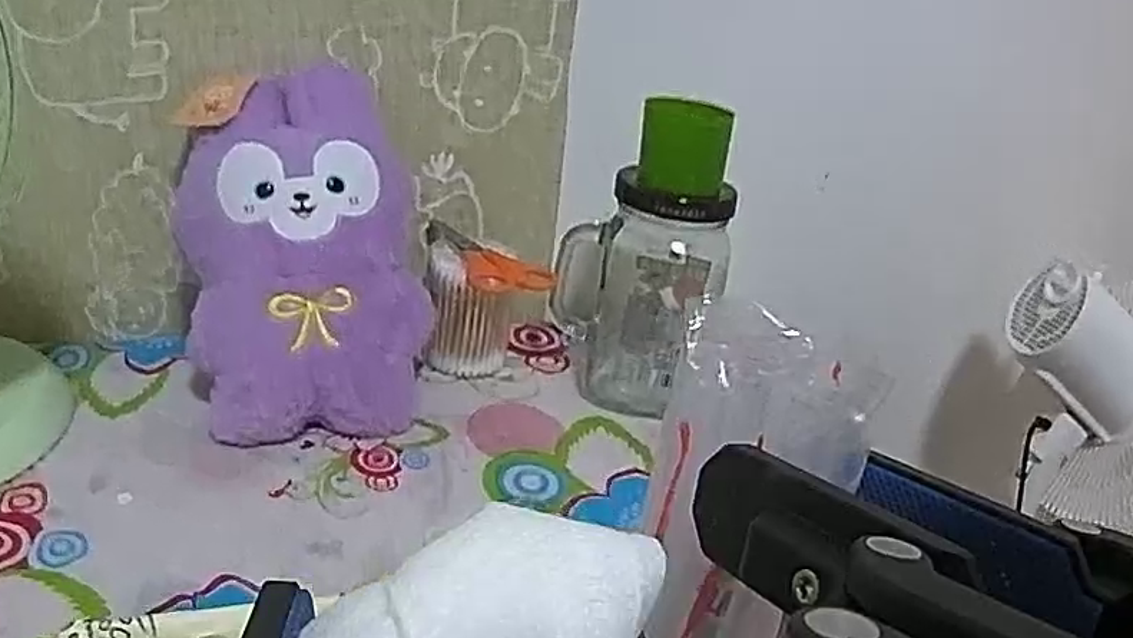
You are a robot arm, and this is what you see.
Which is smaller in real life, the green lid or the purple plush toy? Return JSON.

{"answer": "green lid"}

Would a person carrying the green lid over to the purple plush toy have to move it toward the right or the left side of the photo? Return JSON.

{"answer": "left"}

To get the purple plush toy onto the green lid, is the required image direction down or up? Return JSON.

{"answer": "up"}

